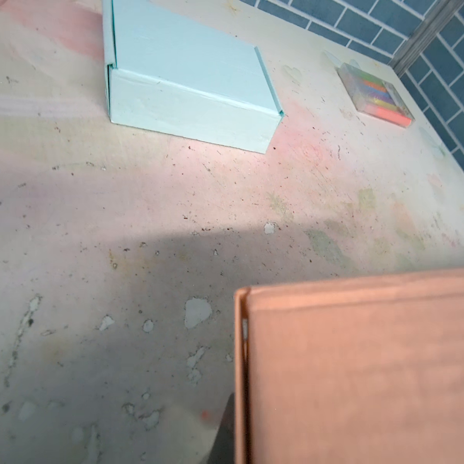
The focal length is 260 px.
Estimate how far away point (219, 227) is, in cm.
21.7
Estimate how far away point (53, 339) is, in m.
0.140
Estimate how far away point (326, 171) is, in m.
0.323
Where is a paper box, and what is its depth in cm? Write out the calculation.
Location: (189, 84)
Endpoints: (104, 56), (274, 91)
Apparent size = √((274 − 104)² + (91 − 56)²) = 174 px
Actual size ≈ 15.2 cm
Distance = focal length × actual size ÷ apparent size = 260 × 15.2 ÷ 174 = 22.7 cm
